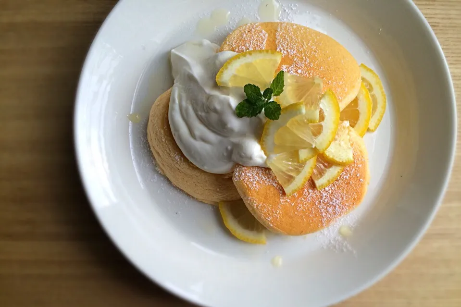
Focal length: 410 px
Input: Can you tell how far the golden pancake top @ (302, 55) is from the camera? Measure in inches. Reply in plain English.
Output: Roughly 11.1 inches from the viewpoint.
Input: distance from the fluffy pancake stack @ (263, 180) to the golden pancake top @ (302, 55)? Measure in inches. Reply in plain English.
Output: It comes to 3.6 inches.
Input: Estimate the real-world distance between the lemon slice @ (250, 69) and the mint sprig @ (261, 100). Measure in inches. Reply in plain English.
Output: Around 0.9 inches.
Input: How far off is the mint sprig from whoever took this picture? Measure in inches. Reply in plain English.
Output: Close to 9.9 inches.
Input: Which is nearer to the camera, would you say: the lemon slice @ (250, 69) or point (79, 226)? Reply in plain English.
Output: Should be the lemon slice @ (250, 69).
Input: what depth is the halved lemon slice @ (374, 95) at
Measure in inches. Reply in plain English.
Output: It's roughly 12.2 inches from the lens.
